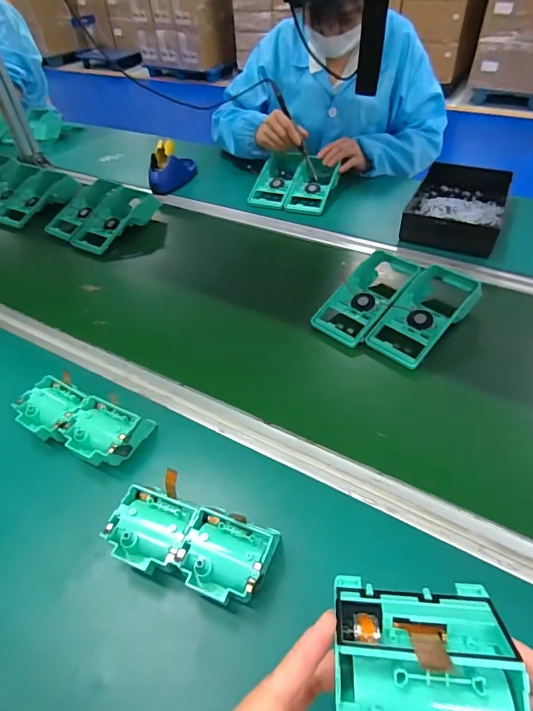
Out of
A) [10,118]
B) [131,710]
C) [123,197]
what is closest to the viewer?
[131,710]

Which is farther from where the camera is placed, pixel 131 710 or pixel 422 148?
pixel 422 148

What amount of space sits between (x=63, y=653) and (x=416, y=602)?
327mm

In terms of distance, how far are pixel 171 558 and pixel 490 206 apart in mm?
834

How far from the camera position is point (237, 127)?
0.99m

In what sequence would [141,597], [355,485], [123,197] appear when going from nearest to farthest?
[141,597], [355,485], [123,197]

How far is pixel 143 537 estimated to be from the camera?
38.6 centimetres

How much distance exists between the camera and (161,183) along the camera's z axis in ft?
3.12

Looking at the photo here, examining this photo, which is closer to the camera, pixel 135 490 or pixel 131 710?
pixel 131 710

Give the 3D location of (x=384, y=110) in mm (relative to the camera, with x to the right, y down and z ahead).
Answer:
(280, -581, 1002)

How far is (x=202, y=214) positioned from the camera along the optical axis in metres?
0.84

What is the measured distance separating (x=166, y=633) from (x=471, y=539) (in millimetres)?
294

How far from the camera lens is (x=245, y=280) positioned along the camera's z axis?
33.94 inches

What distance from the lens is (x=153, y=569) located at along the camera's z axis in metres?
0.38

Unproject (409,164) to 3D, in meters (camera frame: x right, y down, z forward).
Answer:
(0.348, -0.466, 1.031)

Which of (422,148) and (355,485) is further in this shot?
(422,148)

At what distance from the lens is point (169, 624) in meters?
0.38

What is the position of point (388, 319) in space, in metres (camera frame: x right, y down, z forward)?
(0.173, -0.051, 0.598)

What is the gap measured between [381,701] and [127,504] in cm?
29.5

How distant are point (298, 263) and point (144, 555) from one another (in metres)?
0.62

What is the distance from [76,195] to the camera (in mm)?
926

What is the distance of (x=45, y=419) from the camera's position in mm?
494

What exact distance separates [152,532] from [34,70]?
68.07 inches
